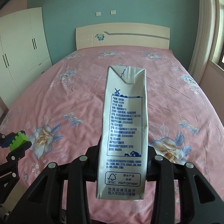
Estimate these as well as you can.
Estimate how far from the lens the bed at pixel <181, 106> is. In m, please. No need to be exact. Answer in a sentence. In camera coordinates, the bed at pixel <181, 106> has a depth of 0.54 meters.
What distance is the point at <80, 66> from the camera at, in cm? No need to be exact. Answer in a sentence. The estimated depth of the point at <80, 66> from the camera is 108 centimeters.
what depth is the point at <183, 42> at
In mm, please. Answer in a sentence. In camera coordinates, the point at <183, 42> has a depth of 1324 millimeters.
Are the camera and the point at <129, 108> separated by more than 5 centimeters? yes
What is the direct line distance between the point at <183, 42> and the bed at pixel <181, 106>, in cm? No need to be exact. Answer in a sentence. The point at <183, 42> and the bed at pixel <181, 106> are 176 centimeters apart.
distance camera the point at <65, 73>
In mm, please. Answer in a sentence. From the viewpoint of this photo, the point at <65, 73> is 1000 millimeters away.
